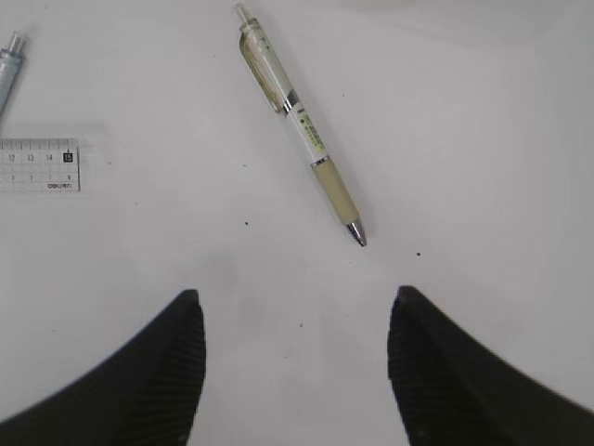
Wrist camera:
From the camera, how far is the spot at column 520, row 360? The spot at column 520, row 360 appears at a camera distance of 27.3cm.
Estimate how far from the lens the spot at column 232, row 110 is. The depth of the spot at column 232, row 110 is 25.8cm.
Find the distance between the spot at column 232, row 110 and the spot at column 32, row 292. The vector from the spot at column 232, row 110 to the spot at column 32, row 292 has a length of 15.7cm.
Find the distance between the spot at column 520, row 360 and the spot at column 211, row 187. Measured in 3D, the distance from the spot at column 520, row 360 to the spot at column 211, row 187 is 20.9cm.
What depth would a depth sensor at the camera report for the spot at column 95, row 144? Looking through the camera, the spot at column 95, row 144 is about 25.9cm away.
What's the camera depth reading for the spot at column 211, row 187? The depth of the spot at column 211, row 187 is 26.2cm.
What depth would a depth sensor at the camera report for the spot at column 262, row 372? The spot at column 262, row 372 lies at roughly 27.2cm from the camera.
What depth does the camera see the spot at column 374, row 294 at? The camera depth at the spot at column 374, row 294 is 26.8cm.
